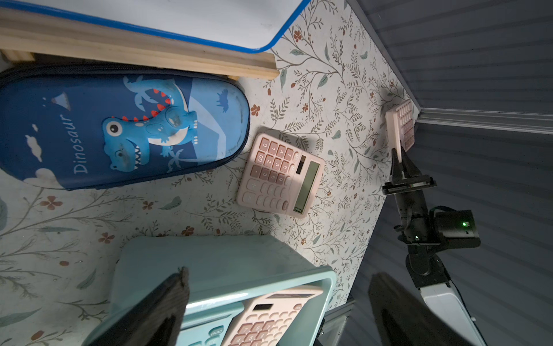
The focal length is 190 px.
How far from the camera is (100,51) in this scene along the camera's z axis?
12.9cm

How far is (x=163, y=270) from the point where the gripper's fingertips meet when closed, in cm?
16.0

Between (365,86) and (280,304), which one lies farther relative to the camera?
(365,86)

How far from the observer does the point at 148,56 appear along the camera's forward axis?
142 mm

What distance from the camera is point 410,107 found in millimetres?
532

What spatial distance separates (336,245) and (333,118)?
13.74 inches

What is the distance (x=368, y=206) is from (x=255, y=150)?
1.558ft

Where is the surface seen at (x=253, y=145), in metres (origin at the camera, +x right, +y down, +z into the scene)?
(-0.036, -0.040, 0.311)

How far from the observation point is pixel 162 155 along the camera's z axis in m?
0.213

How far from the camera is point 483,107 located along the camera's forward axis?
566 mm

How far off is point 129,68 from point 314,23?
28.4cm

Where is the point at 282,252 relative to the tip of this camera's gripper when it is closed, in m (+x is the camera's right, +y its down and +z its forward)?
(0.011, 0.070, 0.220)

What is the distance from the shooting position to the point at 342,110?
1.392 ft

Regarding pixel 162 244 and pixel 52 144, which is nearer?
pixel 52 144

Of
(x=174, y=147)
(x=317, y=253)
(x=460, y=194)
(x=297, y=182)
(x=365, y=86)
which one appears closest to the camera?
(x=174, y=147)

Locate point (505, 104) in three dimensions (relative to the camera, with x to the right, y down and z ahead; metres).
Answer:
(0.615, -0.171, 0.520)

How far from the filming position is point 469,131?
62.5cm

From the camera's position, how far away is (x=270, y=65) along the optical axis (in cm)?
20.4

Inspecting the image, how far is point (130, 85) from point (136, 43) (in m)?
0.060

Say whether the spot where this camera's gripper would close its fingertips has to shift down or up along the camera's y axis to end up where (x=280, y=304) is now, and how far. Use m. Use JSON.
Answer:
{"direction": "down", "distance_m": 0.122}

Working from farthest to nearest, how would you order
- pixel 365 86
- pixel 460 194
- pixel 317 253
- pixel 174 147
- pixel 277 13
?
1. pixel 460 194
2. pixel 317 253
3. pixel 365 86
4. pixel 174 147
5. pixel 277 13

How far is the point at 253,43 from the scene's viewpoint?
6.98 inches

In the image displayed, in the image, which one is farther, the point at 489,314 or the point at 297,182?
the point at 489,314

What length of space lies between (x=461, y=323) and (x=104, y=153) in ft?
1.935

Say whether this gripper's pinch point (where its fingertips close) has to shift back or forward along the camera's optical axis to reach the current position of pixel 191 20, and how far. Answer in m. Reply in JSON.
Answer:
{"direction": "forward", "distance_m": 0.046}

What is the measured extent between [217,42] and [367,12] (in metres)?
0.402

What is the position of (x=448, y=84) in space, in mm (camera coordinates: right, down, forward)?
(470, -225, 527)
